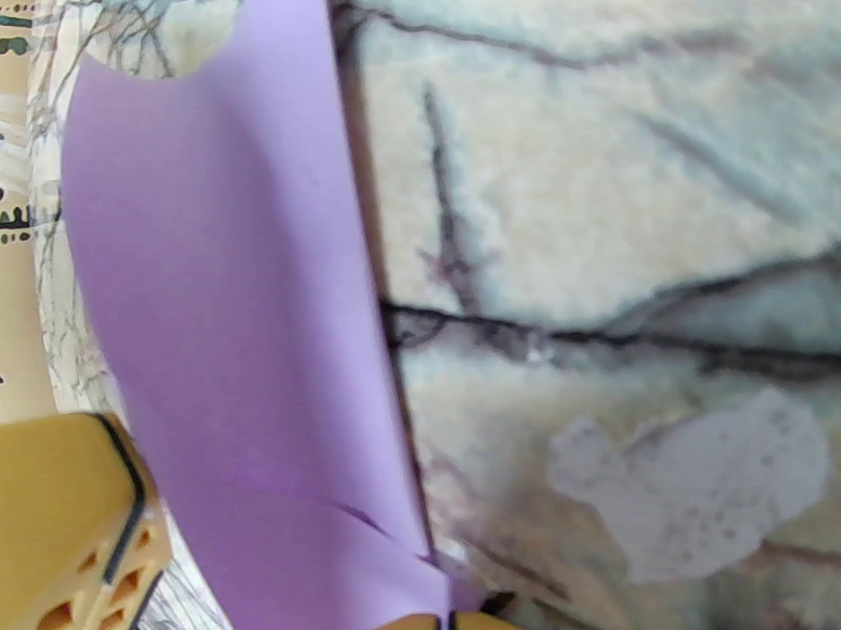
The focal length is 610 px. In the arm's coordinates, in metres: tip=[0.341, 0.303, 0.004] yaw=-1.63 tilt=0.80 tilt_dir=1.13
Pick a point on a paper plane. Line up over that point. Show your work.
Paper plane: at (228, 294)
Going straight down, the gripper lands at: (470, 588)
Offset right in the picture ≈ -0.058 m
Offset up in the picture ≈ 0.043 m
Picture right, in the arm's axes = (cos(yaw), sin(yaw)) = (cos(-1.63), sin(-1.63)) = (-0.059, -0.998)
Picture up, in the arm's axes = (-sin(yaw), cos(yaw)) = (0.998, -0.059)
Move = offset right × picture right + offset up × picture up = -0.058 × (-0.059, -0.998) + 0.043 × (0.998, -0.059) = (0.046, 0.055) m
New position = tip + move = (0.341, 0.303) + (0.046, 0.055) = (0.387, 0.358) m
Distance to move = √(0.046² + 0.055²) = 0.072 m
Lined up before moving (within 0.02 m)? 0.072 ≥ 0.02, so no
